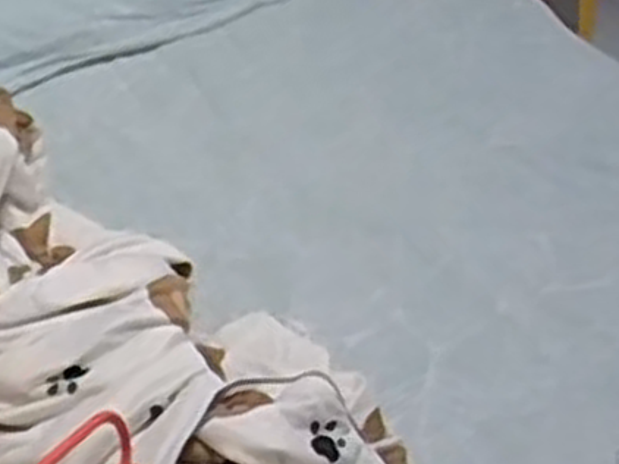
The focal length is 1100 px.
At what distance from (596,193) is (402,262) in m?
0.35

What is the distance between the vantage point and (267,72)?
66.39 inches

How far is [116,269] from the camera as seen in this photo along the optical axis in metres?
1.15

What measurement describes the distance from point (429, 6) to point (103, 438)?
1113mm

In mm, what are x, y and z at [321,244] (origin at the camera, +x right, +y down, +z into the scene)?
(15, 15, 1348)

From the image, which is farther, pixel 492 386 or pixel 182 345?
pixel 492 386

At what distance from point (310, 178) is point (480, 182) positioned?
234 millimetres

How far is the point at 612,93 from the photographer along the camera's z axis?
1662mm

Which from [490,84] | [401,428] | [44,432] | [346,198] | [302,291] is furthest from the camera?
[490,84]

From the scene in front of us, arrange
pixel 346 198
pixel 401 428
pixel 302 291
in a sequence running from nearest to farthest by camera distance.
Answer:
pixel 401 428 < pixel 302 291 < pixel 346 198

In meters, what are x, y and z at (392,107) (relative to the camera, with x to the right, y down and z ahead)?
(0.119, -0.178, 1.573)

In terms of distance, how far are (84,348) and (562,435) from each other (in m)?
0.51

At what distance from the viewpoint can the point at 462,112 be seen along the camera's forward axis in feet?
5.33

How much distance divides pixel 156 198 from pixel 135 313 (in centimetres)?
37.8

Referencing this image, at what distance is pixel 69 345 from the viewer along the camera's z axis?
3.547 feet

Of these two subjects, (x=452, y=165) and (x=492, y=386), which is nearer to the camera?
(x=492, y=386)

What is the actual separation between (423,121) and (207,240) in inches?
14.32

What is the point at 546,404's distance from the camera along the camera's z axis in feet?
3.96

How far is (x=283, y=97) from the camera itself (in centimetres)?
161.7

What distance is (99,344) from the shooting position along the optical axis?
1.08 metres

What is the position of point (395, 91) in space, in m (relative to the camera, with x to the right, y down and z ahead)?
(0.127, -0.207, 1.617)

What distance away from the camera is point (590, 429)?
1.20 metres

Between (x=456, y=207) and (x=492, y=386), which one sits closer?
(x=492, y=386)
